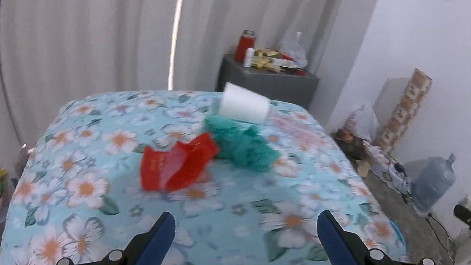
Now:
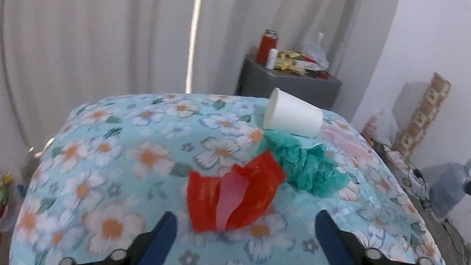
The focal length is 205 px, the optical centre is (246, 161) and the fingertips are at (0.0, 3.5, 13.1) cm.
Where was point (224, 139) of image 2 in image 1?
[180, 125]
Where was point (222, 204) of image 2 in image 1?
[165, 171]
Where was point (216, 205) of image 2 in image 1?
[162, 172]
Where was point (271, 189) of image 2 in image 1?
[206, 161]
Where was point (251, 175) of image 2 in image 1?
[191, 150]
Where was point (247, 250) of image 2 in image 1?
[182, 207]
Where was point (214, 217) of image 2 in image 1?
[159, 181]
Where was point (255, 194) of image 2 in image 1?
[192, 164]
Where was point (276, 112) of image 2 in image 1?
[226, 102]
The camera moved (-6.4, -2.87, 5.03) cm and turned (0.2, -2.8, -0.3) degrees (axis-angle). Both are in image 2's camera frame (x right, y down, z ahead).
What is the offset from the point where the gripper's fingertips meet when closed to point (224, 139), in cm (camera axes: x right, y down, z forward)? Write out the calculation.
In image 1: (180, 125)
Lens distortion: too large to triangulate
Depth by eye ≈ 29.1 cm
Right of the camera = (x - centre x) * depth / focal length = (224 - 246) * 29.1 / 205 = -3.1 cm
Down from the camera = (y - centre y) * depth / focal length = (139 - 161) * 29.1 / 205 = -3.1 cm
Offset = (right, down, depth) - fingertips = (-3.1, -3.1, 29.1) - (0.0, 3.5, 13.1) = (-3.1, -6.6, 16.0) cm
Would closing now pinch that exact spot? no
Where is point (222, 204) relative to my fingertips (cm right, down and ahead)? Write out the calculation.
In image 1: (165, 171)
Lens distortion: too large to triangulate
Depth by eye ≈ 18.6 cm
Right of the camera = (x - centre x) * depth / focal length = (222 - 246) * 18.6 / 205 = -2.2 cm
Down from the camera = (y - centre y) * depth / focal length = (204 - 161) * 18.6 / 205 = 3.9 cm
Offset = (right, down, depth) - fingertips = (-2.2, 3.9, 18.6) - (0.0, 3.5, 13.1) = (-2.2, 0.4, 5.5) cm
Would closing now pinch that exact spot? no
